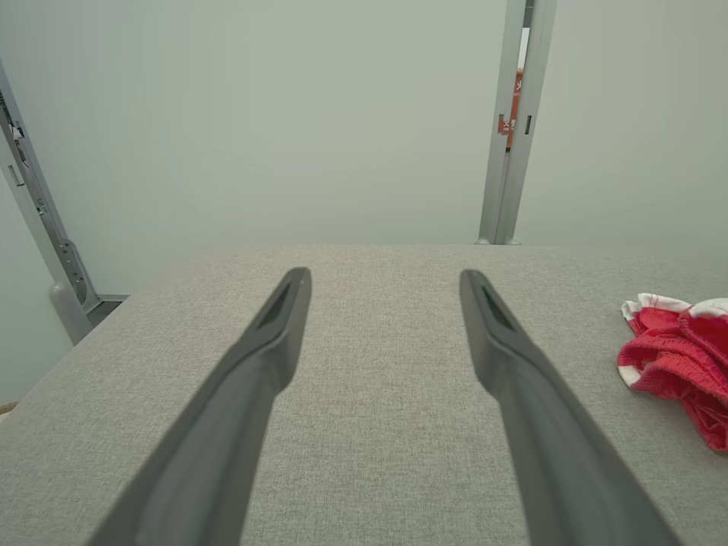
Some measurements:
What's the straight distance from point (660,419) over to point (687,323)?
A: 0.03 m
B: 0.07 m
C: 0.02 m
B: 0.07 m

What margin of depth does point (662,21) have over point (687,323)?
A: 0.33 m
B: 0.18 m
A: 0.33 m

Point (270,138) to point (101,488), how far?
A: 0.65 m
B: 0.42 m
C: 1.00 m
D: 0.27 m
A: 0.65 m

